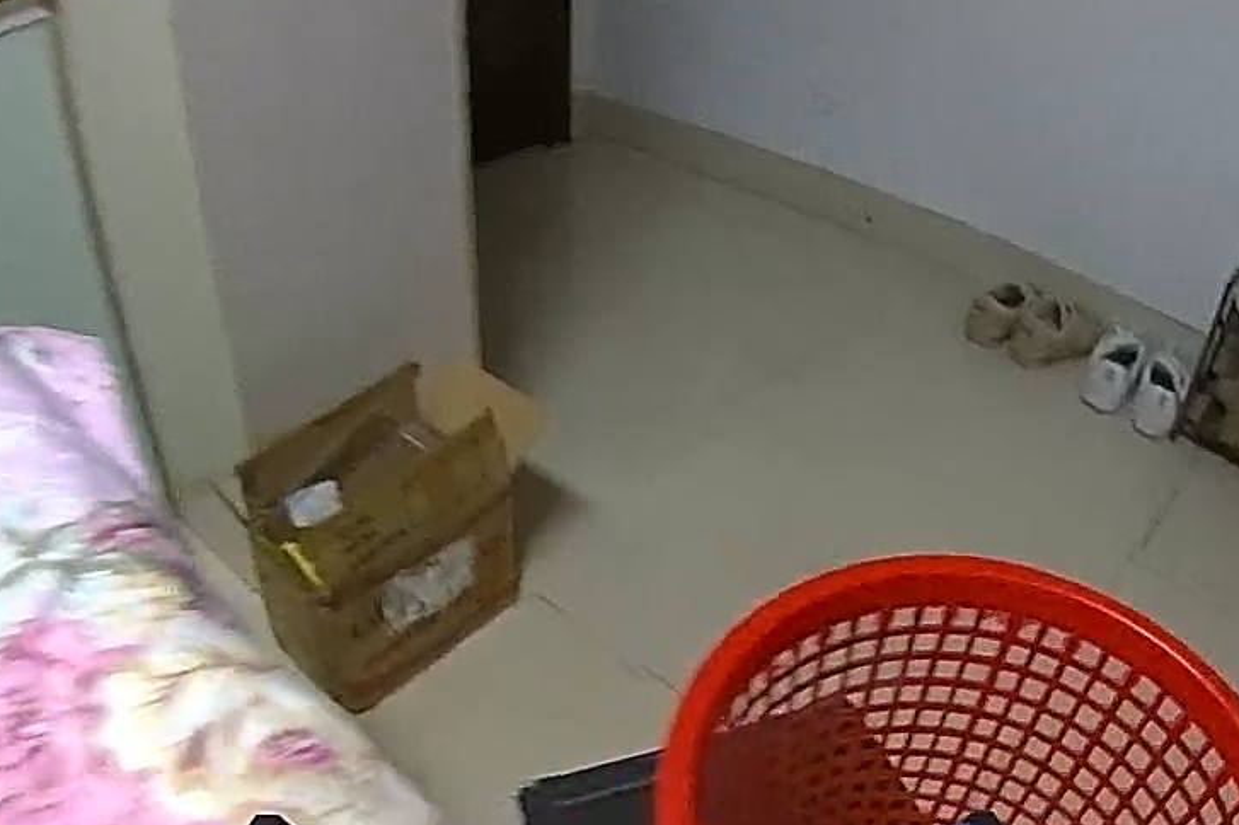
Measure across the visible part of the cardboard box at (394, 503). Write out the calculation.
Physical size ≈ 30.0 cm
Edges: (329, 411), (481, 625)
Apparent size = √((481 - 329)² + (625 - 411)²) = 262 px
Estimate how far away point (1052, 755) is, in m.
0.379
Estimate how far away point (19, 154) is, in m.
0.916
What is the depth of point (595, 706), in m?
1.159
